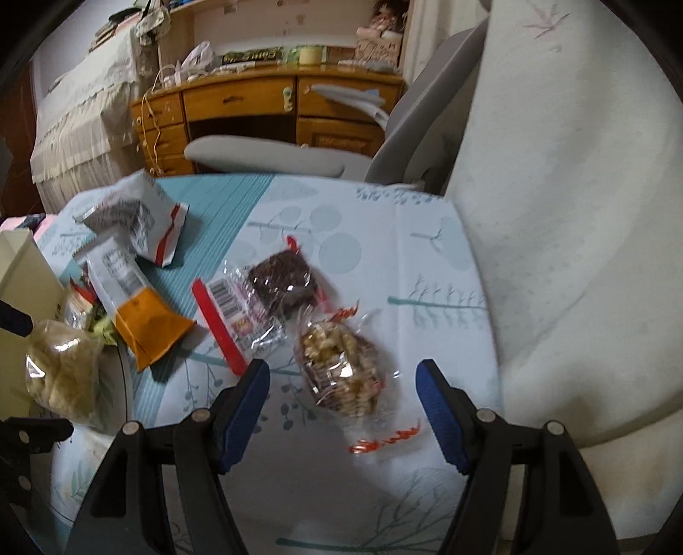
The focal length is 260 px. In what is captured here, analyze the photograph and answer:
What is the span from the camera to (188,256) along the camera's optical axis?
0.194 meters

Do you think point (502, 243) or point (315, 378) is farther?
point (502, 243)

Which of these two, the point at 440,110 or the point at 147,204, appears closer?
the point at 147,204

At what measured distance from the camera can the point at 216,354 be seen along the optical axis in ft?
0.491

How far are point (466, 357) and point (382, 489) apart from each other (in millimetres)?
102

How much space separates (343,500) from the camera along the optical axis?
108 mm

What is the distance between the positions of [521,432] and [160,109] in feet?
4.330

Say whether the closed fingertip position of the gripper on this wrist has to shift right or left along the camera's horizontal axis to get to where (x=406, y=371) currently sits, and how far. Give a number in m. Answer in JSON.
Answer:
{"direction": "right", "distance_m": 0.038}

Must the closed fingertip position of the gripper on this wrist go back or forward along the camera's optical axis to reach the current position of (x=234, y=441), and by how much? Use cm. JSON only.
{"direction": "back", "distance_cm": 6.2}

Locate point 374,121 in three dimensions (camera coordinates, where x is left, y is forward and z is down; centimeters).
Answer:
(-10.4, 73.2, -57.9)

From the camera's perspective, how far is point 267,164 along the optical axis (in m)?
0.276

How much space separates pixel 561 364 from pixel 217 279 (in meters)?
0.235

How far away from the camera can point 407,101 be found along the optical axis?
446 millimetres

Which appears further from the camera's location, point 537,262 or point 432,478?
point 537,262

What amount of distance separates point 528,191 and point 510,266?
82mm

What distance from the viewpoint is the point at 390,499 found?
10.9 cm

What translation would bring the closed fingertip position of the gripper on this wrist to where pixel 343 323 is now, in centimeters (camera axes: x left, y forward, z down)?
(0.1, 4.3, -1.7)

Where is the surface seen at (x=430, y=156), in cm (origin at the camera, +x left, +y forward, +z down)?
(-14.6, 37.6, -23.0)

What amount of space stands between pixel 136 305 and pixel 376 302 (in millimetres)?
166

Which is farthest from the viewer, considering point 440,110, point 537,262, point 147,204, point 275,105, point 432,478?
point 275,105

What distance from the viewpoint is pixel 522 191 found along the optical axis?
17.9cm

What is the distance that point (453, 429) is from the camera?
71 millimetres

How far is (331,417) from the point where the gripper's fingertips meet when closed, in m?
0.034

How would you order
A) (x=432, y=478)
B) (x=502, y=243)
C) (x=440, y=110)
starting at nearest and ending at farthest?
(x=432, y=478), (x=502, y=243), (x=440, y=110)

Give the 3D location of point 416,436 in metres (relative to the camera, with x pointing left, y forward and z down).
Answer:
(-0.043, 0.131, 0.082)

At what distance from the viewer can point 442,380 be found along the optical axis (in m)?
0.092

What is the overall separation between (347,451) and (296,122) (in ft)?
3.230
